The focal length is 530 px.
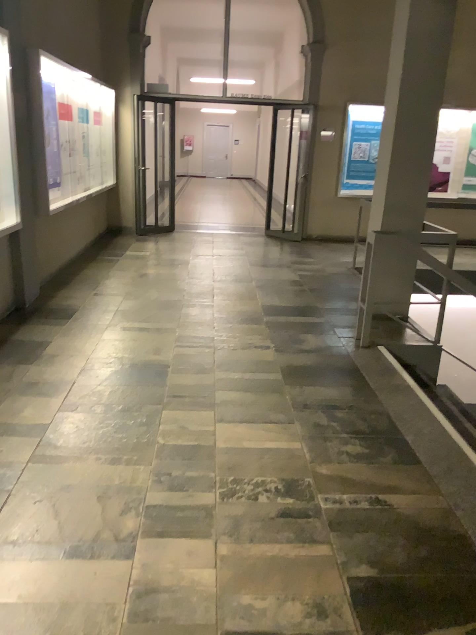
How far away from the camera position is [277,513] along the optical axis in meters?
2.24

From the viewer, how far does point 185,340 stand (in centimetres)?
416

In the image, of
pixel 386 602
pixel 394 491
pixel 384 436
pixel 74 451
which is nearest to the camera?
pixel 386 602

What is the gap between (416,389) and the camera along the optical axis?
3.69m

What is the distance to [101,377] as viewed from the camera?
3.44m

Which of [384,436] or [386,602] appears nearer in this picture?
[386,602]

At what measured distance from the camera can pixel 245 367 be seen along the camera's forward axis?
12.2ft

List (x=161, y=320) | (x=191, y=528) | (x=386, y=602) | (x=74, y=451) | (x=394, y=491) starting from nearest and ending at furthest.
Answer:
(x=386, y=602) < (x=191, y=528) < (x=394, y=491) < (x=74, y=451) < (x=161, y=320)

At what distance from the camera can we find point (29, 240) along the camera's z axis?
4.57 metres

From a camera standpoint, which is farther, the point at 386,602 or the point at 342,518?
the point at 342,518

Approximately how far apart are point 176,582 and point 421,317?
3614 mm

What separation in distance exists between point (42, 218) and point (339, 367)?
3072mm

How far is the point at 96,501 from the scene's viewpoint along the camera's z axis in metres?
2.25

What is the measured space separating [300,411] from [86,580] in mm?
1604

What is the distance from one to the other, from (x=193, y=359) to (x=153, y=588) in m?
2.06

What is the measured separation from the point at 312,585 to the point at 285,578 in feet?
0.33

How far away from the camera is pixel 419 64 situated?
4.36 meters

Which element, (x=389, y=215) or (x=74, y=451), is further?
(x=389, y=215)

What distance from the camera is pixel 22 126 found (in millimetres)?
4285

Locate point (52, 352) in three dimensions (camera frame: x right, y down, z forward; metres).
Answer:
(-1.34, 0.30, 3.80)

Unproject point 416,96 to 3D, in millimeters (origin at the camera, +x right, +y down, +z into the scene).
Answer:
(1507, -1794, 4414)

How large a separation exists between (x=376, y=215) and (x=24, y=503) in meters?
3.65

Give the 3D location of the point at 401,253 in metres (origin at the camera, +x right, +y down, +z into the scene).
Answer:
(1.46, -0.51, 4.67)
